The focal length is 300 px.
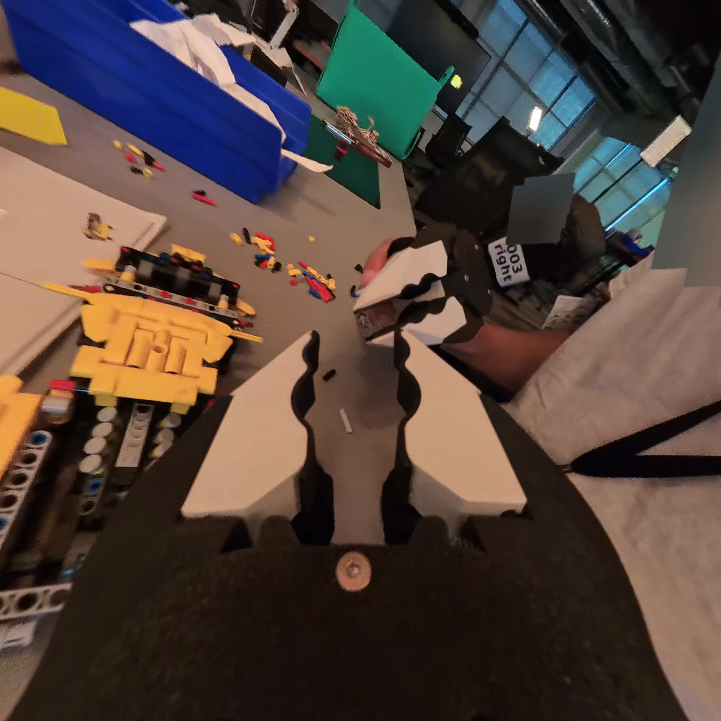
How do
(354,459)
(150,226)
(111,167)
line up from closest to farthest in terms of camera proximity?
(354,459)
(150,226)
(111,167)

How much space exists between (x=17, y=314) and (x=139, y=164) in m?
0.250

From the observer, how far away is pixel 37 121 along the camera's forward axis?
0.964 ft

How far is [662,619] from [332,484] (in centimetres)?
23.4

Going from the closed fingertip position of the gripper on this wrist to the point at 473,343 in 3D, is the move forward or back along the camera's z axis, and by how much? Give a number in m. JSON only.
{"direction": "forward", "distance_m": 0.225}

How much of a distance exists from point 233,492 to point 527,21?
7249 mm

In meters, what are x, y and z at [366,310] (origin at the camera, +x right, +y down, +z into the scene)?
(0.004, -0.029, 0.176)

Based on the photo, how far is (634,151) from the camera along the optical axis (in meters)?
4.968

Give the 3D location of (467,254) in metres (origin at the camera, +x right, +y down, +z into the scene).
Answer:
(0.087, -0.086, 0.245)

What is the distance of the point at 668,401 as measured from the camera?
237mm

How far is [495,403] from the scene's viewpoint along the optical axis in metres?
0.091

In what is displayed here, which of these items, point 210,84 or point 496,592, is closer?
point 496,592

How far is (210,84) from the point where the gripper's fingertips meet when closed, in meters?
0.361

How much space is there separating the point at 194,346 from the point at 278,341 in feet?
0.414

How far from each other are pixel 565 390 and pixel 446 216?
1.082 meters

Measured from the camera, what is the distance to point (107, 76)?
12.78 inches

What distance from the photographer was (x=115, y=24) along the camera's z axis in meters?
0.293

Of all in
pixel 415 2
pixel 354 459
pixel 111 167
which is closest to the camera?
pixel 354 459

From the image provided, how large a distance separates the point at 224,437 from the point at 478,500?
0.206 ft

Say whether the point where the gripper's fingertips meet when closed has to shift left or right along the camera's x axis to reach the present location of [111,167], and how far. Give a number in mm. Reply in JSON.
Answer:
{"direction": "left", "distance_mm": 255}

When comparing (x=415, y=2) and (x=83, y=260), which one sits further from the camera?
(x=415, y=2)

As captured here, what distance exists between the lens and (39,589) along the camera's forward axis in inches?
4.08

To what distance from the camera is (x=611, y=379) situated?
0.278 metres

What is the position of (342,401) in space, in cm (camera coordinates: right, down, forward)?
(-1.7, 3.9, 28.6)

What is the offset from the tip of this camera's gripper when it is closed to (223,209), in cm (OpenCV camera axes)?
(-16.8, -17.1, 21.8)

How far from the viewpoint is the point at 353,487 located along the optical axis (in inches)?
9.39

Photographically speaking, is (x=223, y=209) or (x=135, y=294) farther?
(x=223, y=209)
